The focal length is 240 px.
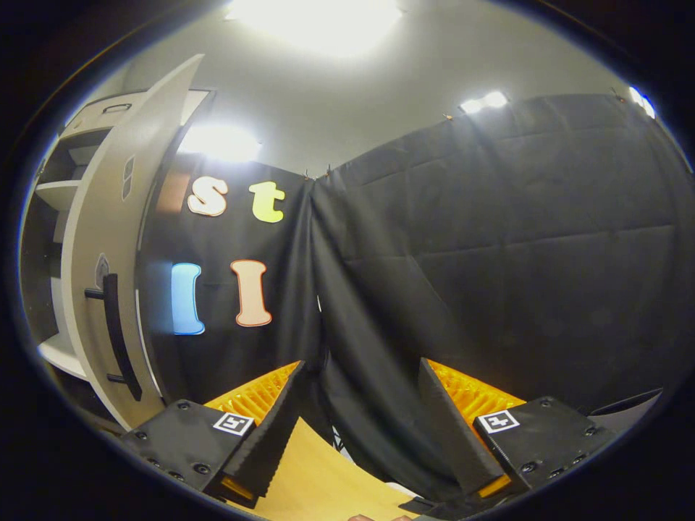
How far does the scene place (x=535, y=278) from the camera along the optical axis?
17.75 inches

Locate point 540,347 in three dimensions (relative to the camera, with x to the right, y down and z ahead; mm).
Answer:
(492, 254, 398)

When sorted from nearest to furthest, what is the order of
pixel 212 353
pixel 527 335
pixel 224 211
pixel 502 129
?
pixel 527 335 → pixel 502 129 → pixel 212 353 → pixel 224 211

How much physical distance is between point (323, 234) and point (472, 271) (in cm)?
75.1

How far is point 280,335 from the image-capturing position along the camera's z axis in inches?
37.70

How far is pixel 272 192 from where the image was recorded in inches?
46.14

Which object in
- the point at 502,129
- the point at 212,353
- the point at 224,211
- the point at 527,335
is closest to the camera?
the point at 527,335

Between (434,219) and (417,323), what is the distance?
0.385 m

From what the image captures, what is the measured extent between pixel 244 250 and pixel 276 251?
0.557 ft

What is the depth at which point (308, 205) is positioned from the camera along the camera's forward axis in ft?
4.231

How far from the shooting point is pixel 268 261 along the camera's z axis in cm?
102.5

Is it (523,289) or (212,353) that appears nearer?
(523,289)

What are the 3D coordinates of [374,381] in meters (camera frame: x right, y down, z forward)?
(0.093, 0.505, 0.738)

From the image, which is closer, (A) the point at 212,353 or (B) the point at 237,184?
(A) the point at 212,353

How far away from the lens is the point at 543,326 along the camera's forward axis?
0.408 m

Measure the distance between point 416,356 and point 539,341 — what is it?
390mm

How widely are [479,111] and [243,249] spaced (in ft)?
3.877

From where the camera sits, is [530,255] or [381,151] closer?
[530,255]

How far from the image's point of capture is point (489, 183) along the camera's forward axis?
57.7cm

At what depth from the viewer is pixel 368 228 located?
909mm

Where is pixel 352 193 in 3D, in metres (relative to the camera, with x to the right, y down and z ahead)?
(0.022, -0.352, 1.031)

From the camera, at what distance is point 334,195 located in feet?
3.753

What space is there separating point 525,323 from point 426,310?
12.22 inches
